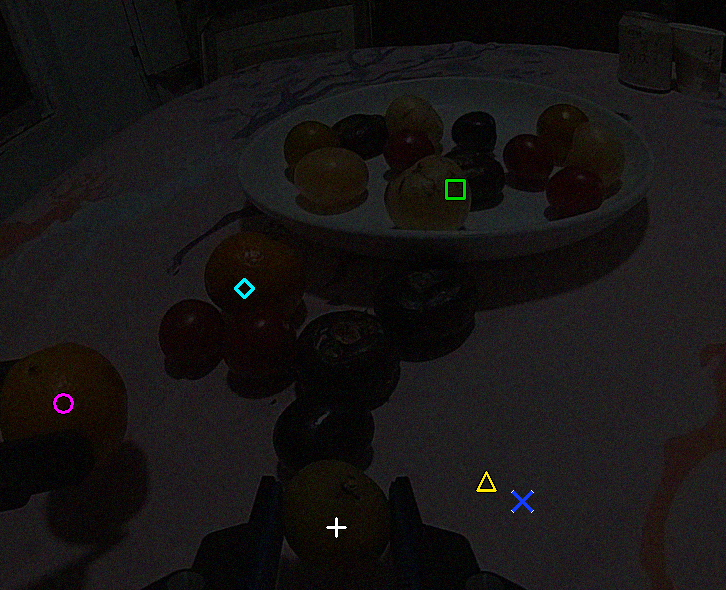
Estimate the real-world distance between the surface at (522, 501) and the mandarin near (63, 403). 14.3 cm
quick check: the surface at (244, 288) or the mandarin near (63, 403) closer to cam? The mandarin near (63, 403)
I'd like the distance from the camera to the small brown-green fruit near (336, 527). 10.1 cm
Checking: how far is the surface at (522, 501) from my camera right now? 13.7 cm
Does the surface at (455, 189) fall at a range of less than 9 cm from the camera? No
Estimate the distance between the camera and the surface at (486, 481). 14.6 cm
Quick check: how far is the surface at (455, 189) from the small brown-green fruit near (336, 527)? 16.5 cm
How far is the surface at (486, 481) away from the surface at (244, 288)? 11.9 cm
